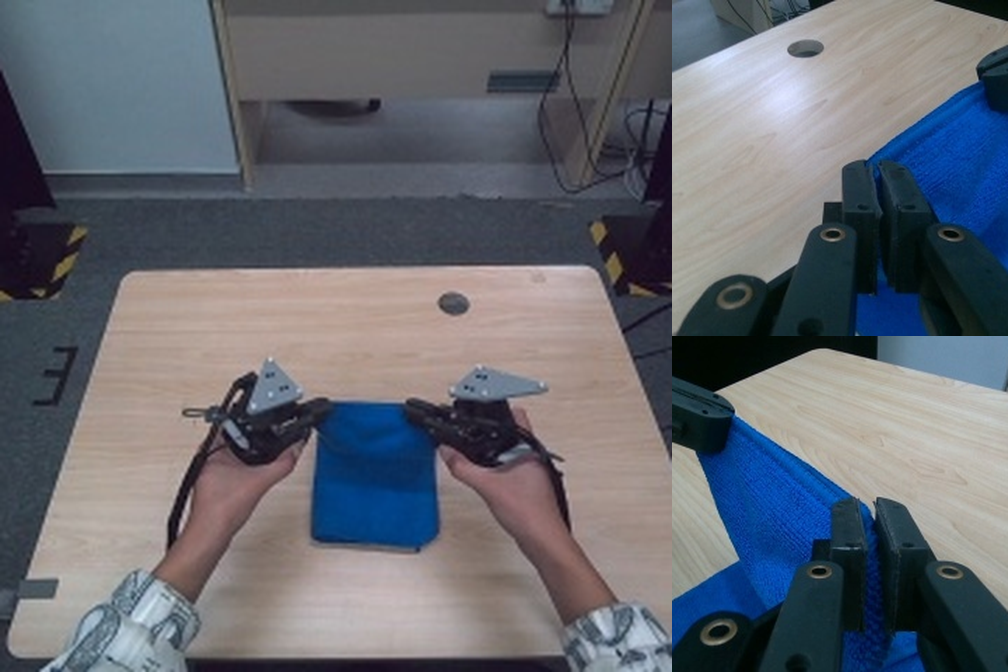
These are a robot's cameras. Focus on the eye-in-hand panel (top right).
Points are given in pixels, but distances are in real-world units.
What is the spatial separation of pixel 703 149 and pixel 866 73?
20.3 cm

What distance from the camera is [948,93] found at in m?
0.337

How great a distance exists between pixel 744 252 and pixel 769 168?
8.1 centimetres

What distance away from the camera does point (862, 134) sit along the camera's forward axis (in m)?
0.298

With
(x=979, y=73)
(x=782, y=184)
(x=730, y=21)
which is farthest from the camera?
(x=730, y=21)

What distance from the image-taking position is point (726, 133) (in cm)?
30.5

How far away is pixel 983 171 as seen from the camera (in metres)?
0.138

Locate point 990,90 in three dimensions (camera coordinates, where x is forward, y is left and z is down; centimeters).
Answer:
(14.7, -7.3, -3.8)

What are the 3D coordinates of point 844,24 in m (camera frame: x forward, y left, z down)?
(0.457, -0.006, -0.215)

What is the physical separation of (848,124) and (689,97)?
0.187 metres

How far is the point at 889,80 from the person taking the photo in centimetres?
35.6

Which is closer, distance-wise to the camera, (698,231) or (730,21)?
(698,231)

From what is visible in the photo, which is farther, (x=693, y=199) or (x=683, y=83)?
(x=683, y=83)

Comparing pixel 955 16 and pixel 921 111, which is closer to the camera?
pixel 921 111

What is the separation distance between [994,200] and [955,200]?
0.030 meters

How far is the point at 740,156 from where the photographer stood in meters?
0.283

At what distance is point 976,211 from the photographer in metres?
0.138

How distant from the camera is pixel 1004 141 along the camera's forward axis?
5.90 inches

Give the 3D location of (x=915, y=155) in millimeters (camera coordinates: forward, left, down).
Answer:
(118, -29, -5)

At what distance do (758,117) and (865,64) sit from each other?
15.4 cm

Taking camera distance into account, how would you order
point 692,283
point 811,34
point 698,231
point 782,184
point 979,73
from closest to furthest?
point 979,73 < point 692,283 < point 698,231 < point 782,184 < point 811,34

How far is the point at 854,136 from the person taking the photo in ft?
0.969

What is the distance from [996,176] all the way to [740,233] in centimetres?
17.8
